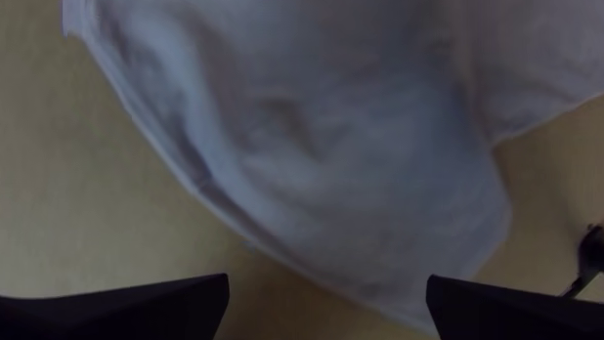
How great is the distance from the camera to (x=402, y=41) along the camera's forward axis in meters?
0.198

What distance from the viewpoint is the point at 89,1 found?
0.169 meters

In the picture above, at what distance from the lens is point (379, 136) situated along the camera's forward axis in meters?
0.199

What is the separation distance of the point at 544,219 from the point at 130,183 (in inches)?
11.98

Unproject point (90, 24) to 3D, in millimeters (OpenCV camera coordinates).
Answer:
(-136, -95, 170)

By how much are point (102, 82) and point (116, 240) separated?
3.87 inches

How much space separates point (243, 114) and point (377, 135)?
0.260 ft

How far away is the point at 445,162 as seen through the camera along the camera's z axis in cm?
20.4

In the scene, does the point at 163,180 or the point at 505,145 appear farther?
the point at 505,145

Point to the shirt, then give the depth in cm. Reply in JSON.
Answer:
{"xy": [299, 125], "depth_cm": 19.3}

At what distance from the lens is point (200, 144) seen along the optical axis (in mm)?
185

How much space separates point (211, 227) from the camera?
0.192m

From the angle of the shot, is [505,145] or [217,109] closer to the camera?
[217,109]

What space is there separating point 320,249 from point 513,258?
0.156 meters

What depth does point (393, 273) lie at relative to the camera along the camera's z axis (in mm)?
206

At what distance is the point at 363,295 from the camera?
0.205 metres

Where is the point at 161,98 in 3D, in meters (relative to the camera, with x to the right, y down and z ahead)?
(-0.080, -0.042, 0.179)
